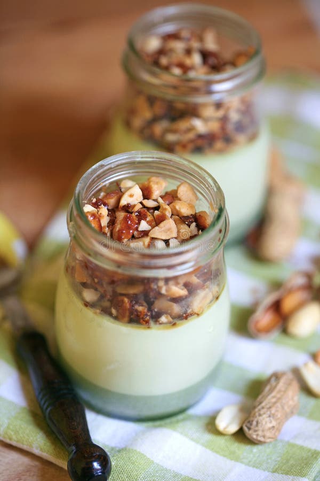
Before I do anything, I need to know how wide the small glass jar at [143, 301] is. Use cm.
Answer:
approximately 6.6 cm
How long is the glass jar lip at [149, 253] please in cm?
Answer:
approximately 5.9 cm
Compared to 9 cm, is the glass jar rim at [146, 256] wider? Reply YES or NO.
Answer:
NO
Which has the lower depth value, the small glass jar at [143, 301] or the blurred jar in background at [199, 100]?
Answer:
the small glass jar
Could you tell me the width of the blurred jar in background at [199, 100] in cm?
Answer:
approximately 8.4 cm
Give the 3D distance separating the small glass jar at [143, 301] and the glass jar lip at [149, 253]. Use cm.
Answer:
approximately 2.2 cm
